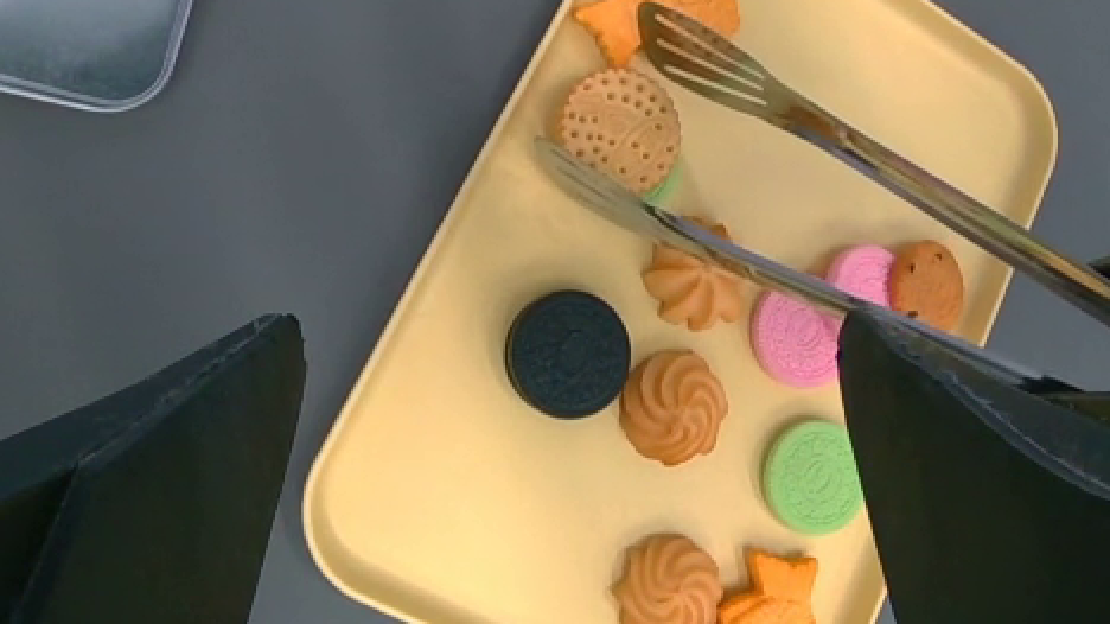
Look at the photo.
Camera's view: is rightward or leftward the way to push the brown cookie seen at x=926, y=288 so it ends up touching the round tan cookie seen at x=615, y=122?
=> Leftward
In the camera's view, which way would the round tan cookie seen at x=615, y=122 need to slide to line up with the brown cookie seen at x=926, y=288: left or right?
=> Right
